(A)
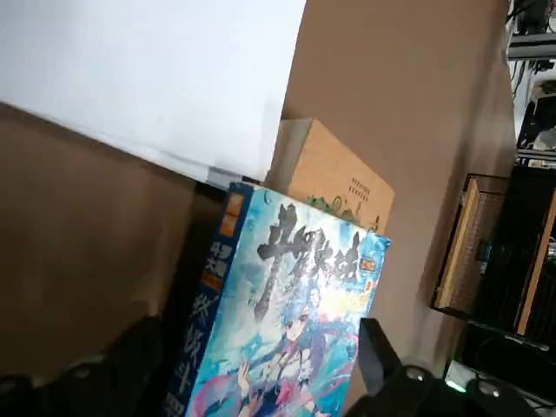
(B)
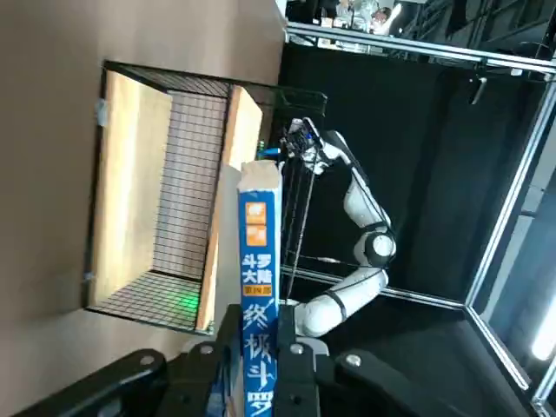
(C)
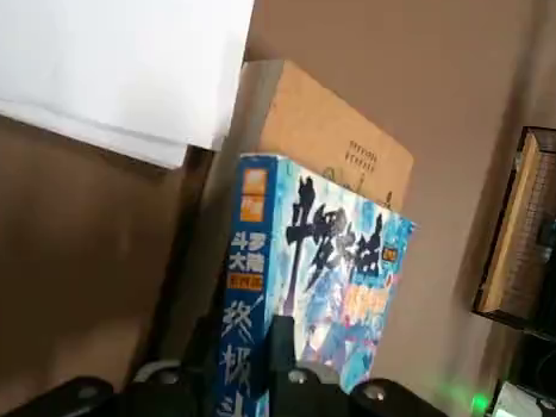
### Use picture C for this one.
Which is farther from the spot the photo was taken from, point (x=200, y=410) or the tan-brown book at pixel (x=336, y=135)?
the tan-brown book at pixel (x=336, y=135)

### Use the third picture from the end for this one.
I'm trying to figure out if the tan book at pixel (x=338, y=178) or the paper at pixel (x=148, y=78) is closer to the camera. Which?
the paper

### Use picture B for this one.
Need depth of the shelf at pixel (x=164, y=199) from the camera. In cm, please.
56.1 centimetres

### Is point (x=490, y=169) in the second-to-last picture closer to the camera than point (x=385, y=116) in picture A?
no

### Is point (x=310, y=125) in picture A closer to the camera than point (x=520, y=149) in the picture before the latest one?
yes

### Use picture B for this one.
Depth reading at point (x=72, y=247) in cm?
37.8 centimetres

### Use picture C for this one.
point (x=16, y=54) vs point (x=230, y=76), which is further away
point (x=230, y=76)

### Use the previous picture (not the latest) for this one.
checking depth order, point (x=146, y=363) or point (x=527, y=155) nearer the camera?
point (x=146, y=363)

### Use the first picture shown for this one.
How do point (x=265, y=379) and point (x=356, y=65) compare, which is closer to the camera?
point (x=265, y=379)

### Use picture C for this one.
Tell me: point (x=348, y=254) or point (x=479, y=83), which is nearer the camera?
point (x=348, y=254)

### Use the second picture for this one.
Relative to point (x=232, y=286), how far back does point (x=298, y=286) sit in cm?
160.1 centimetres

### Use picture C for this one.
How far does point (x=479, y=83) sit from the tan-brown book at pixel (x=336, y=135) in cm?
30.9 centimetres

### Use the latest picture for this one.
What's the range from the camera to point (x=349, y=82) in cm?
24.9 centimetres

